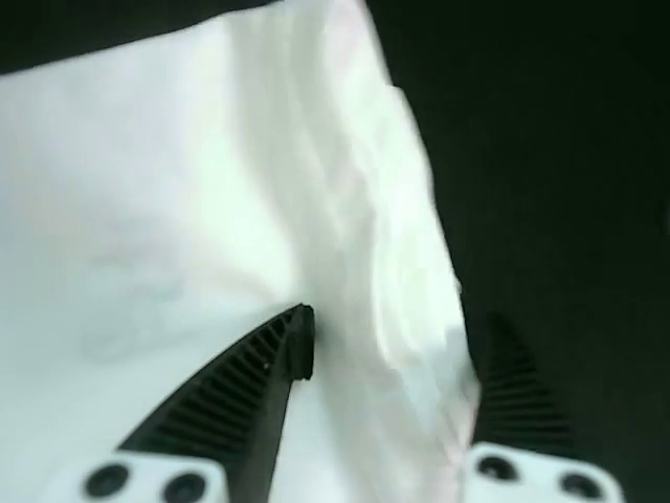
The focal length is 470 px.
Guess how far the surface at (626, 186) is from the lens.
16.8 centimeters.
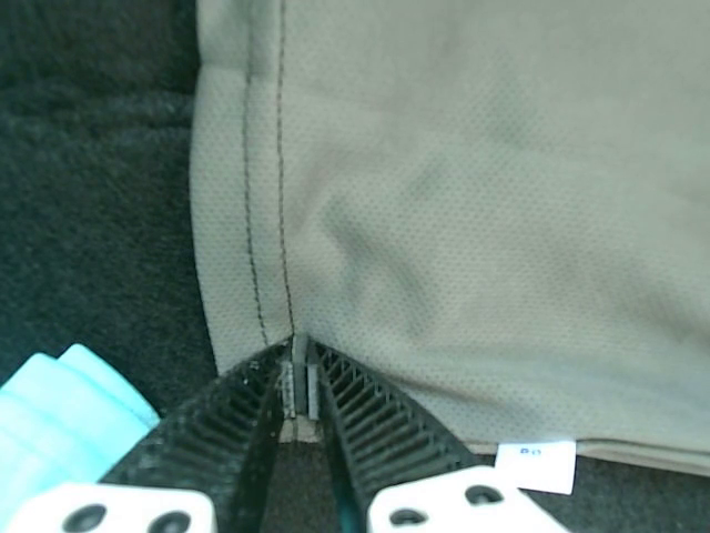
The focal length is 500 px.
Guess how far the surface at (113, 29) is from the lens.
12.8 centimeters.
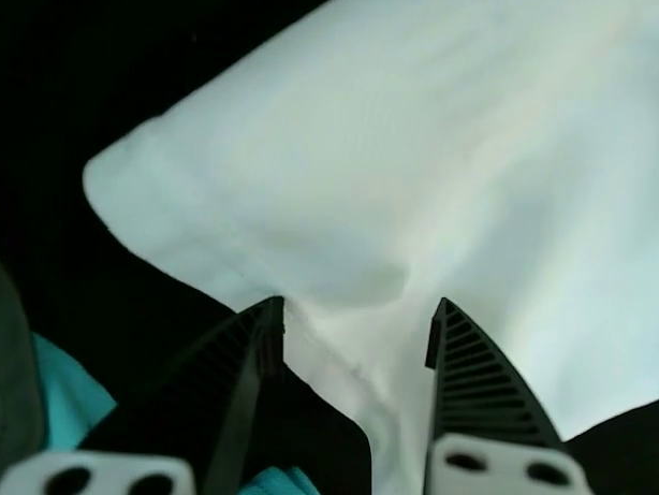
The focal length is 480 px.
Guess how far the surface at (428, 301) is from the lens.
16.4 centimeters.
